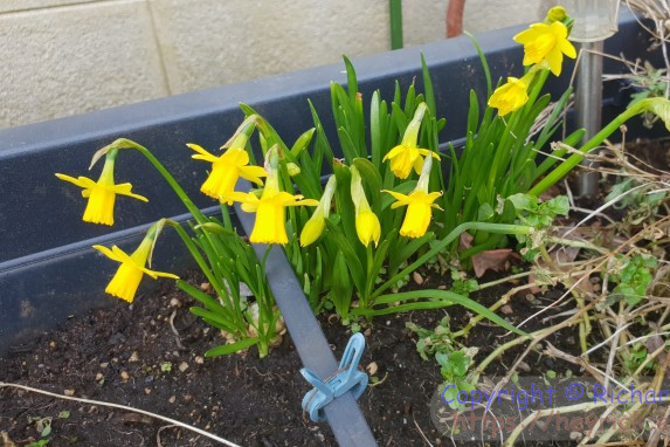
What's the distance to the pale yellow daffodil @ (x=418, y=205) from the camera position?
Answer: 70.6 cm
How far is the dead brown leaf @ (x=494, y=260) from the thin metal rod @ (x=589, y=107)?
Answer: 16.1 cm
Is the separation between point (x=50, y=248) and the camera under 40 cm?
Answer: nope
